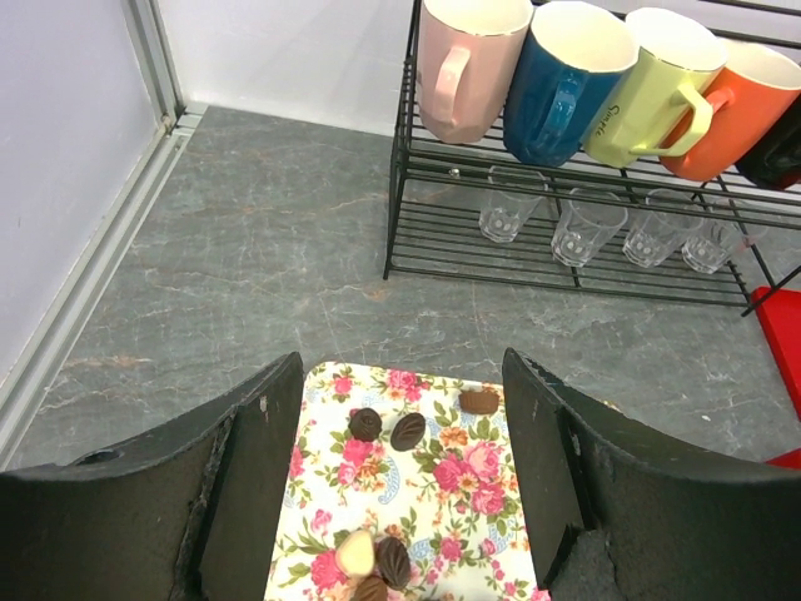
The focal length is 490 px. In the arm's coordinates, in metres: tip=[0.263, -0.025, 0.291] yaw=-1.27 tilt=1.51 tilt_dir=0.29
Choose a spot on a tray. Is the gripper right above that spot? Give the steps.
Tray: pixel (446, 497)
Going straight down, the gripper lands at: (354, 538)
Error right in the picture ~ 0.074 m
Error up in the picture ~ 0.035 m
Picture right, in the arm's axes = (cos(yaw), sin(yaw)) = (cos(-1.27), sin(-1.27)) = (0.296, -0.955)
Picture up, in the arm's axes = (-sin(yaw), cos(yaw)) = (0.955, 0.296)
Move = error right * picture right + error up * picture up = 0.074 * (0.296, -0.955) + 0.035 * (0.955, 0.296) = (0.055, -0.060) m
Target = tip + move = (0.263, -0.025) + (0.055, -0.060) = (0.318, -0.085) m
Length of the move = sqrt(0.055**2 + (-0.060)**2) = 0.081 m
Lined up (within 0.02 m)? 0.081 >= 0.02, so no
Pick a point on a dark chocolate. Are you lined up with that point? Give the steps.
Dark chocolate: pixel (407, 432)
Going straight down, the gripper lands at: (354, 538)
Error right in the picture ~ 0.040 m
Error up in the picture ~ 0.085 m
Picture right, in the arm's axes = (cos(yaw), sin(yaw)) = (cos(-1.27), sin(-1.27)) = (0.296, -0.955)
Picture up, in the arm's axes = (-sin(yaw), cos(yaw)) = (0.955, 0.296)
Move = error right * picture right + error up * picture up = 0.040 * (0.296, -0.955) + 0.085 * (0.955, 0.296) = (0.093, -0.013) m
Target = tip + move = (0.263, -0.025) + (0.093, -0.013) = (0.356, -0.038) m
Length of the move = sqrt(0.093**2 + (-0.013)**2) = 0.094 m
Lined up (within 0.02 m)? 0.094 >= 0.02, so no
